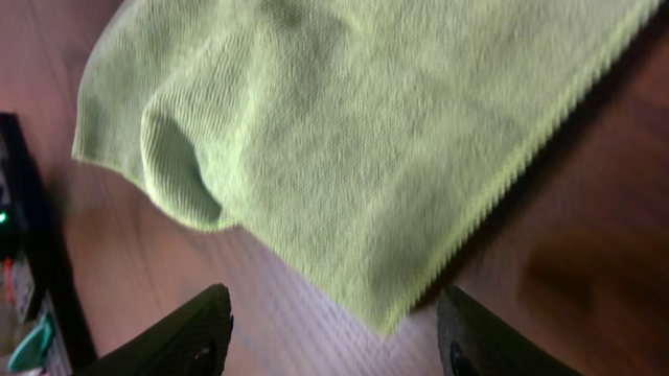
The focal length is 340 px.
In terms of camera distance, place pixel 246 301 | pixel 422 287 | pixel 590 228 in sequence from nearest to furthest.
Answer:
pixel 590 228
pixel 422 287
pixel 246 301

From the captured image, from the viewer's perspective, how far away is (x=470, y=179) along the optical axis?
109 millimetres

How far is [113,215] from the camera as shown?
28.7 cm

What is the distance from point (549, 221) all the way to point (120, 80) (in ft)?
0.825

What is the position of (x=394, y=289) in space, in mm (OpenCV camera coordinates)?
(23, 38, 124)

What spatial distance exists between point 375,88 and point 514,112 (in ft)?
0.161

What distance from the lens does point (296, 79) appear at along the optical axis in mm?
146

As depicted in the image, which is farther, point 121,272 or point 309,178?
point 121,272

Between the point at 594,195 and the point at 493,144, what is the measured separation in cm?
3.1

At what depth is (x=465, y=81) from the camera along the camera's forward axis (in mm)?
111

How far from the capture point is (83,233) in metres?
0.326

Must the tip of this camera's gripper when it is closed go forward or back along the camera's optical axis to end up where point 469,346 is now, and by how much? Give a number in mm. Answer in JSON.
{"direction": "back", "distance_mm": 21}

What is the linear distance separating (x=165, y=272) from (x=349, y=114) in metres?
0.182

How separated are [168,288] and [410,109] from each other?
0.205 metres

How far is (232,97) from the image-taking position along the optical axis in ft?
0.544

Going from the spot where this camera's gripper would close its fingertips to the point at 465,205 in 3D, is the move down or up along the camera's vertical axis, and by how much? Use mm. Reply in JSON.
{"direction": "up", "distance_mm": 29}

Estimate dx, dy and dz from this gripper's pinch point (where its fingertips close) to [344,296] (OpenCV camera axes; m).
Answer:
(0.005, 0.008, 0.037)

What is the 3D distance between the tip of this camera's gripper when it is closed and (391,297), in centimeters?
3.7

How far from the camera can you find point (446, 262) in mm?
122

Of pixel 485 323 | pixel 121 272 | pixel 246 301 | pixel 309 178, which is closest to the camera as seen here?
pixel 485 323

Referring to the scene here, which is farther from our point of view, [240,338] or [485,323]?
[240,338]

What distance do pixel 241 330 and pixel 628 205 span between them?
0.179 metres

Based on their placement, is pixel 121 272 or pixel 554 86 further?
pixel 121 272

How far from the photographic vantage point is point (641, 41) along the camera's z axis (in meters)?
0.091

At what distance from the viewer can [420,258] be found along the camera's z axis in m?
0.119

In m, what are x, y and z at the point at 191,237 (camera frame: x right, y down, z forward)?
(-0.089, 0.033, 0.217)

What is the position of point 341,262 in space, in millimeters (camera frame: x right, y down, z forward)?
(4, 30, 132)
